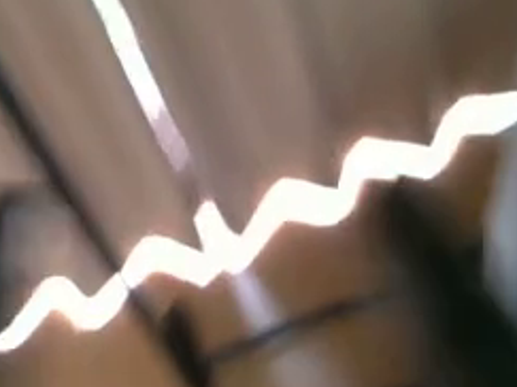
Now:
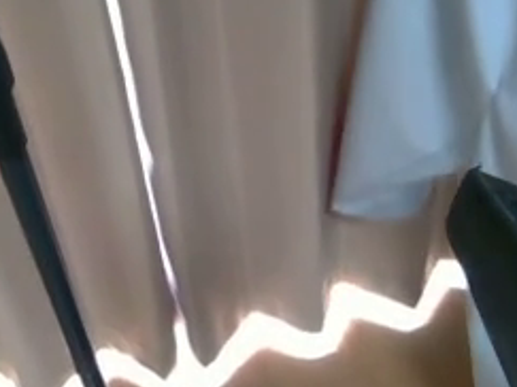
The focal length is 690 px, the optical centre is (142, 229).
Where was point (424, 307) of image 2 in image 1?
[440, 147]
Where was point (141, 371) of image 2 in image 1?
[175, 257]
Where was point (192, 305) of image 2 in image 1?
[207, 184]
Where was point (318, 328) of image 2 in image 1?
[335, 185]
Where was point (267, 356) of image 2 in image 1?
[290, 228]
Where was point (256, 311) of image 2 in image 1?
[276, 179]
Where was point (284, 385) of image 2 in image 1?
[311, 248]
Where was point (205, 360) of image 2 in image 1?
[237, 230]
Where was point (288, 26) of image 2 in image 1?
out of view
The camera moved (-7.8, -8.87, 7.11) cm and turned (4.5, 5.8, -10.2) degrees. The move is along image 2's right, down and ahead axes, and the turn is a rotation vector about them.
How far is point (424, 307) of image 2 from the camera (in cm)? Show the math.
In image 1: (440, 147)
Lens distortion: small
Corrected for the turn = (440, 147) rotated by (-4.5, -5.8, 10.2) degrees = (364, 249)
Shift in x = 364 − 424 = -60 px
Pixels from centre = 364 − 142 = 222 px
Depth = (focal length × move right − pixels from centre × move ahead) ÷ shift = (690 × (-7.8) − 222 × 7.11) ÷ (-60) = (-5382 − 1578.42) ÷ (-60) = -6960.42 ÷ (-60) = 116.0 cm
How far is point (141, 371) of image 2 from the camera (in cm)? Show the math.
In image 1: (175, 257)
Lens distortion: small
Corrected for the turn = (175, 257) rotated by (-4.5, -5.8, 10.2) degrees = (95, 311)
Shift in y = 311 − 371 = -60 px
Pixels from centre = 311 − 229 = 82 px
Depth = (focal length × move down − pixels from centre × move ahead) ÷ shift = (690 × (-8.87) − 82 × 7.11) ÷ (-60) = (-6120.3 − 583.02) ÷ (-60) = -6703.32 ÷ (-60) = 111.7 cm
